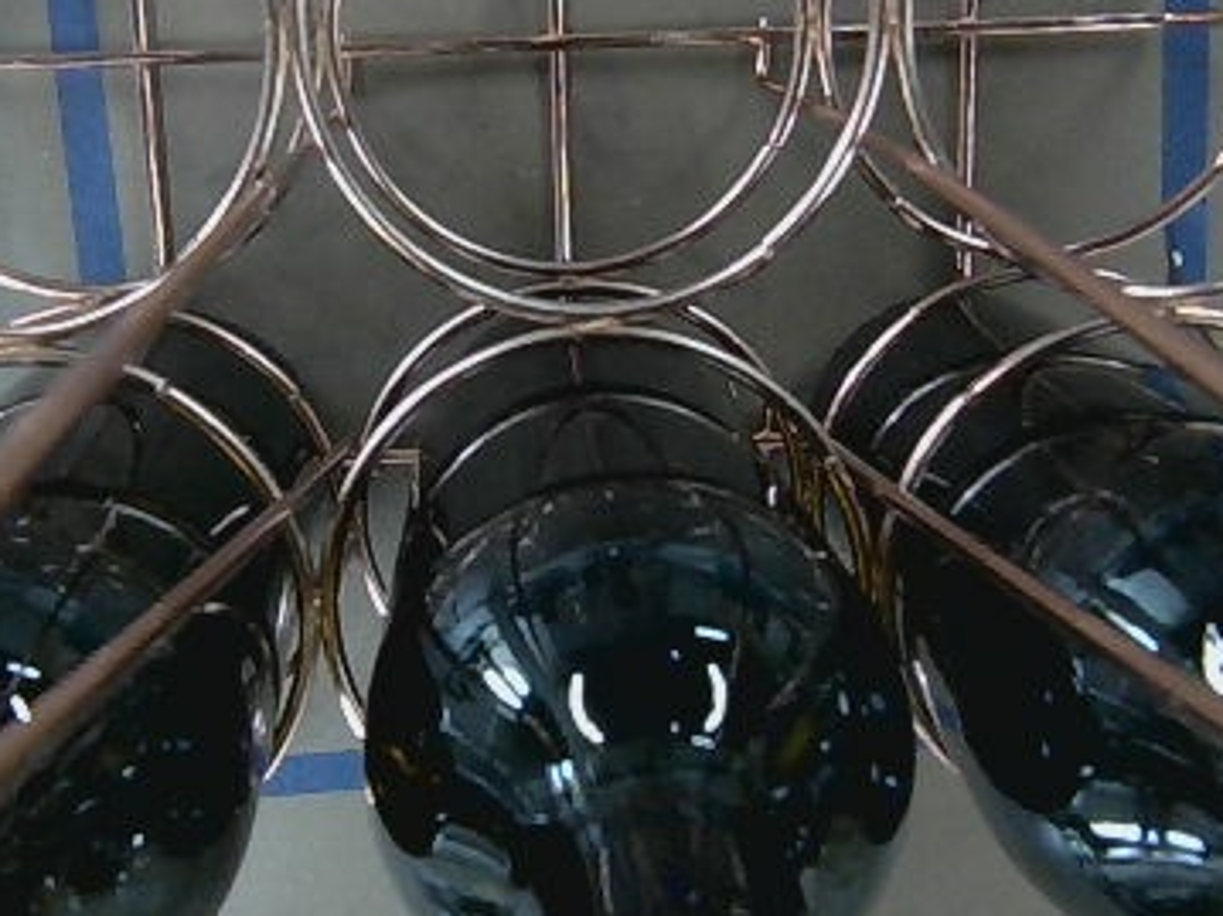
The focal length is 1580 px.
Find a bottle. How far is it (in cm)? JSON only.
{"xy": [642, 730], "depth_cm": 17.5}
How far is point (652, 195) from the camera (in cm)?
33.9
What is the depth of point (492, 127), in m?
0.335
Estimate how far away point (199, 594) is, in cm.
20.8
